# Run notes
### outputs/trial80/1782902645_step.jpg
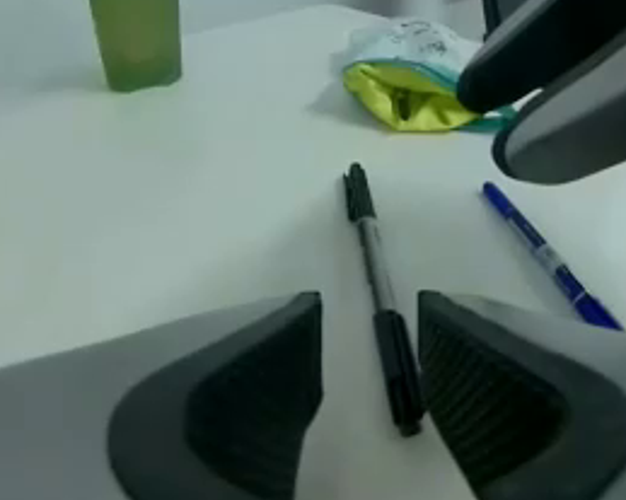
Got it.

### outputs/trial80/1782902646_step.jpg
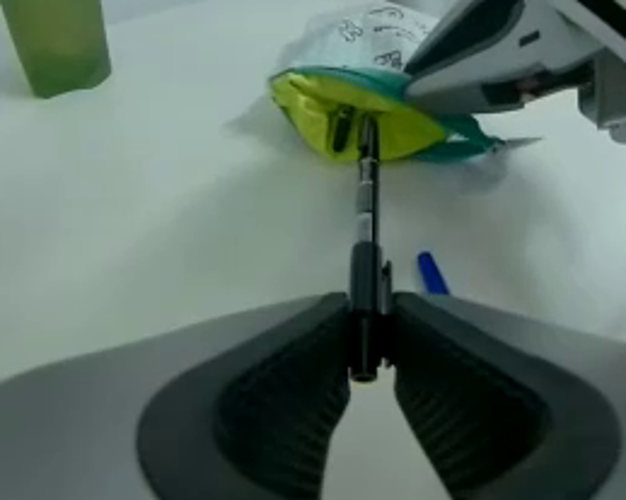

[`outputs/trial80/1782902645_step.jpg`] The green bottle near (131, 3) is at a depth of 235mm.
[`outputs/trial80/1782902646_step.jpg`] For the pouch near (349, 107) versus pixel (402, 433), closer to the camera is pixel (402, 433).
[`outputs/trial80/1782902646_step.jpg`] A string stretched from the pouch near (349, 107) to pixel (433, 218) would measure 84mm.
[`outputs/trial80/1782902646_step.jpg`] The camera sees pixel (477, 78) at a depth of 150mm.
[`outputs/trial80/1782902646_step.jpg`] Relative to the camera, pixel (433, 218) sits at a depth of 202mm.
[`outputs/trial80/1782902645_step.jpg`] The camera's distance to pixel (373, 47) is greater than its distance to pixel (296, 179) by 50mm.
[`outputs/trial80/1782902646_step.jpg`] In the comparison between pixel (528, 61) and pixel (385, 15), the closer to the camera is pixel (528, 61).
